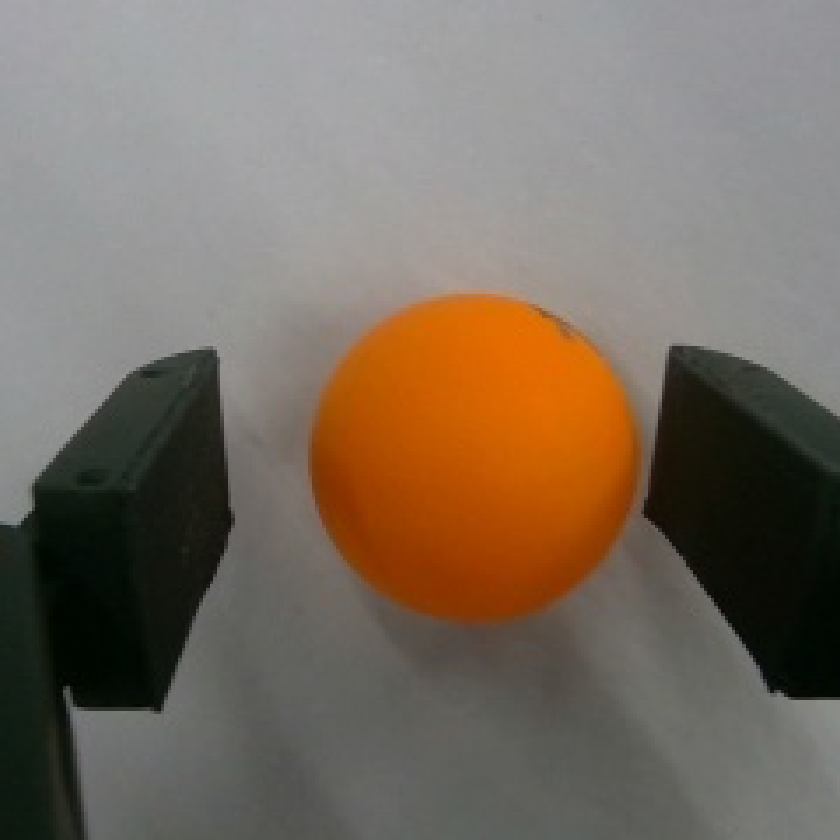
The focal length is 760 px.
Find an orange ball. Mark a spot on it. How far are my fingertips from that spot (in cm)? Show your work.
Where the fingertips would meet: at (447, 463), depth ≈ 11.2 cm
Orange ball: at (474, 435), depth ≈ 8.4 cm
Ahead = object depth - fingertip depth = 8.4 - 11.2 = -2.8 cm
Right of the fingertips ≈ 0.1 cm
Down from the fingertips ≈ -0.5 cm
Straight-line distance = sqrt(ahead^2 + right^2 + down^2) = sqrt((-2.8)^2 + 0.1^2 + (-0.5)^2) = 2.8 cm
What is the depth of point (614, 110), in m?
0.113
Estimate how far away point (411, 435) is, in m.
0.085
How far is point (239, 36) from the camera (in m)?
0.115
